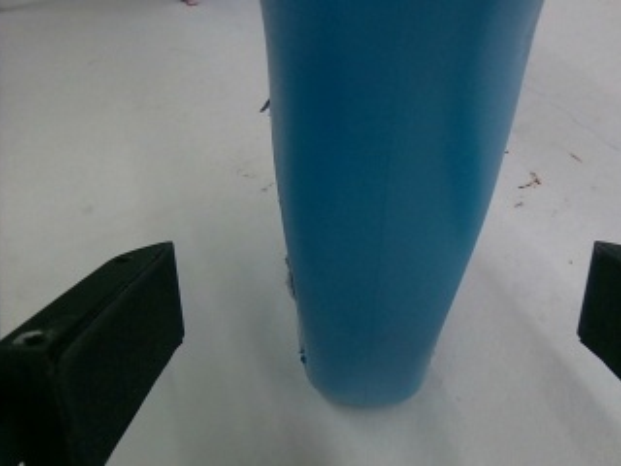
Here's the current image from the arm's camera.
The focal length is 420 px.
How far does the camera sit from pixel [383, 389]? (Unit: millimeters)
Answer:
126 mm.
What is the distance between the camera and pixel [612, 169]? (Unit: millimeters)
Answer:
207 mm.
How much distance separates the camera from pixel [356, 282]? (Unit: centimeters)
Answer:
8.8 cm.
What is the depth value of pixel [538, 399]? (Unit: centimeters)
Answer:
14.1 cm.
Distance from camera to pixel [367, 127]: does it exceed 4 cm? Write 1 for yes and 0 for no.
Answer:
1
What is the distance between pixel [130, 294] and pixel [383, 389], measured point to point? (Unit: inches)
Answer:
3.2 in.
